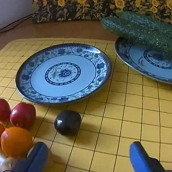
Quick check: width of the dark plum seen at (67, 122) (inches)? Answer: The dark plum seen at (67, 122): about 1.1 in.
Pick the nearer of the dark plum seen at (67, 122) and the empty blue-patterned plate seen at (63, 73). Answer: The dark plum.
